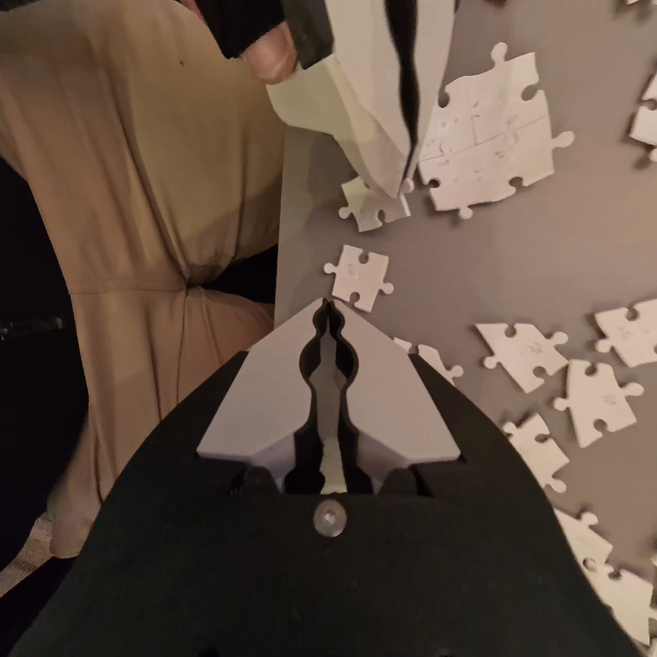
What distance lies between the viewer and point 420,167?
0.446ft

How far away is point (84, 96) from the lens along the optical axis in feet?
0.643

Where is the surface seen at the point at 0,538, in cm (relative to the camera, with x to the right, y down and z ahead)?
(-21.5, 13.8, 18.0)

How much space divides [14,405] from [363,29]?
252mm

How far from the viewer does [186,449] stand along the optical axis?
6.5 cm

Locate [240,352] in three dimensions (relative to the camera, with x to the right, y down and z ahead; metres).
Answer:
(-0.030, 0.008, 0.095)

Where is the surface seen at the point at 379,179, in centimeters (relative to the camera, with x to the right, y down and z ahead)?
(2.1, -6.0, 11.1)

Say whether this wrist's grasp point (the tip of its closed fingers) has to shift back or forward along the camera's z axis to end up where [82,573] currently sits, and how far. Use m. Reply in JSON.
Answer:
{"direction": "back", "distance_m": 0.107}

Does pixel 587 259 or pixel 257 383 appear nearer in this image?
pixel 257 383

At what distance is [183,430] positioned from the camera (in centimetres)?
6.9

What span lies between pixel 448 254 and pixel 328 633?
14.3cm

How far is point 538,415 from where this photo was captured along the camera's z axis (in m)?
0.133

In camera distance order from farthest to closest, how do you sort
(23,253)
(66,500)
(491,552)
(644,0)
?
(66,500), (23,253), (644,0), (491,552)

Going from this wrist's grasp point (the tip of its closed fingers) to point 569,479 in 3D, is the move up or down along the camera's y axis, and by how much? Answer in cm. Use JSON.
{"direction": "down", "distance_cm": 8.9}

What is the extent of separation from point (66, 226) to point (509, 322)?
0.940 feet

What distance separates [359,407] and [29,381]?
8.51 inches

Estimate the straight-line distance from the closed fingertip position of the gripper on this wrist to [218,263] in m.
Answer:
0.182

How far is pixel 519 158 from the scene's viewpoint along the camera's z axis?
4.99 inches

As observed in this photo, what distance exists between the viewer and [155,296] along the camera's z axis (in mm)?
233

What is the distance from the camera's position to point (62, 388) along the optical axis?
189 mm

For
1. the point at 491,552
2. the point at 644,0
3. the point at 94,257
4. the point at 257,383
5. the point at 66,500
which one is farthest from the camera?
the point at 66,500

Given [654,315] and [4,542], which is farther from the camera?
[4,542]

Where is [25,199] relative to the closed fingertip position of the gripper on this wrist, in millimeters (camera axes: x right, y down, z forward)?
(-199, -69, 28)

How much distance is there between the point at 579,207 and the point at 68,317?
11.98 inches

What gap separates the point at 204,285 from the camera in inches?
12.48

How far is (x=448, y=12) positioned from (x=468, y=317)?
0.117 m
